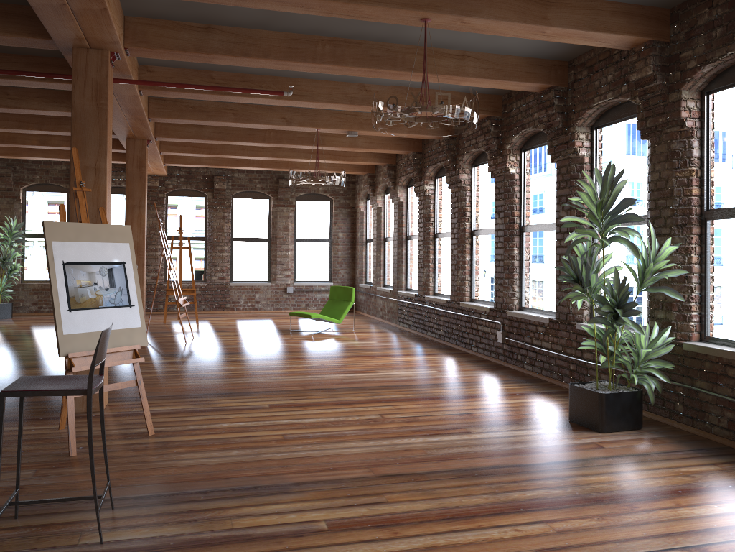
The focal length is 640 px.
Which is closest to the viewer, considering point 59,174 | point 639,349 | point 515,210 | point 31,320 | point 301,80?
point 639,349

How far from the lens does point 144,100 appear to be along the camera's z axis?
7.77m

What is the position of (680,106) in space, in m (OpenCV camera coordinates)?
(2.50, -1.12, 5.08)

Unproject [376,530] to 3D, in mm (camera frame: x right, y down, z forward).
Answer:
(44, 1391, 3124)

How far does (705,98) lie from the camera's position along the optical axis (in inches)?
200

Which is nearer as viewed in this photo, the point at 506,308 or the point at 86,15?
the point at 86,15

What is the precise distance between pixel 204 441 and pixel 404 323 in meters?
7.42

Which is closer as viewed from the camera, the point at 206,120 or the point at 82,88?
the point at 82,88

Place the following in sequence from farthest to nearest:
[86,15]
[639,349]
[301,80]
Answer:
[301,80] > [639,349] > [86,15]

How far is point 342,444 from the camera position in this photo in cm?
453

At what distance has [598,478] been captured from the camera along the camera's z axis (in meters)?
3.89

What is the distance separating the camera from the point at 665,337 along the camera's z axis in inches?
199

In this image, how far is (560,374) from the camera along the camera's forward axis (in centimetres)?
674

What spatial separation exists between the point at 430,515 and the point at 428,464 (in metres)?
0.81

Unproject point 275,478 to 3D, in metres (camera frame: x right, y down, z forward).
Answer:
(-0.55, 1.40, 3.83)

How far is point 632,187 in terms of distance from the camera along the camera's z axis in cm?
597

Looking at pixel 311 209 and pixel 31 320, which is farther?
pixel 311 209

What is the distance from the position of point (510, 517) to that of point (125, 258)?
332 cm

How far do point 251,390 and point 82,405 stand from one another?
157cm

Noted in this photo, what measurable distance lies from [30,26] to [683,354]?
5.96 m

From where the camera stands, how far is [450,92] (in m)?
4.40

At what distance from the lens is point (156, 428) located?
4.89m

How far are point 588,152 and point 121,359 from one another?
190 inches
